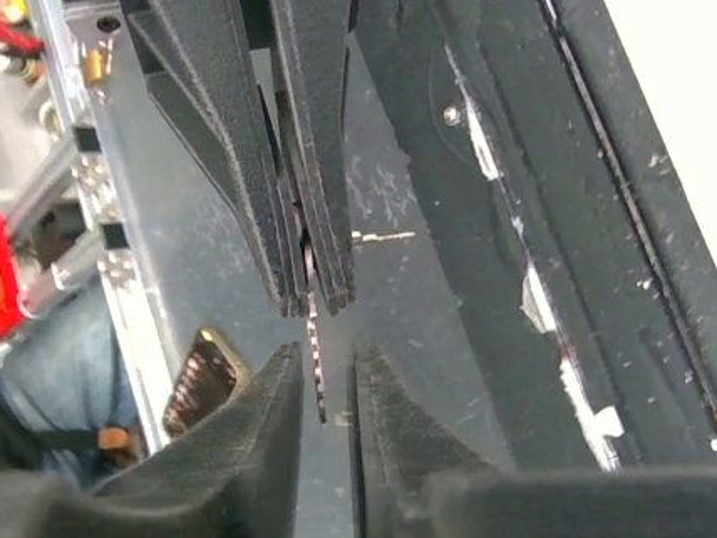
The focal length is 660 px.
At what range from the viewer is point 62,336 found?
96.3 centimetres

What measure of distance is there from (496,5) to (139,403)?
1.845ft

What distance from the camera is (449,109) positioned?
41.3cm

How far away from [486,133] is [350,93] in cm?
12.4

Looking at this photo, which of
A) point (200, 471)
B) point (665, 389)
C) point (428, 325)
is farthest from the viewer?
point (428, 325)

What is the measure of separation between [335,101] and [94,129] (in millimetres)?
684

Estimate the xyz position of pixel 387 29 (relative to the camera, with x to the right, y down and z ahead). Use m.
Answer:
(0.020, -0.161, 0.440)

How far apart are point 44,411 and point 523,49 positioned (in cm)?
94.4

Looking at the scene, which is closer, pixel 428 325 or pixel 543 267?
pixel 543 267

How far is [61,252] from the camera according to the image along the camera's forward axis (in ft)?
2.705

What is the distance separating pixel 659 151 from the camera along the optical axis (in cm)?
33.9

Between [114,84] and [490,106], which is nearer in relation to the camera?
[490,106]

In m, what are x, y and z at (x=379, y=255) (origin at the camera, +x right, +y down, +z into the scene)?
(0.015, -0.010, 0.471)

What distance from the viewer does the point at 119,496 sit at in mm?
68

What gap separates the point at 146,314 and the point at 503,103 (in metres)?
0.472

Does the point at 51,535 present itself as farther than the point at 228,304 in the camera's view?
No

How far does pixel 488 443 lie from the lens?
0.427m

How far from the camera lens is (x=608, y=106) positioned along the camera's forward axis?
13.97 inches

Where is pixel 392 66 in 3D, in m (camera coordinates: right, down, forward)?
(0.023, -0.136, 0.441)

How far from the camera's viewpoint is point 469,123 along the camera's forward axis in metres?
0.406

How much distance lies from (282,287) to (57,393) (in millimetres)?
993

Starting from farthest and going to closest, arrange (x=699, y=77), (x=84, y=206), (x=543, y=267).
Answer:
(x=84, y=206) > (x=543, y=267) > (x=699, y=77)

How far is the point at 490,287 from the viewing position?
0.412 metres
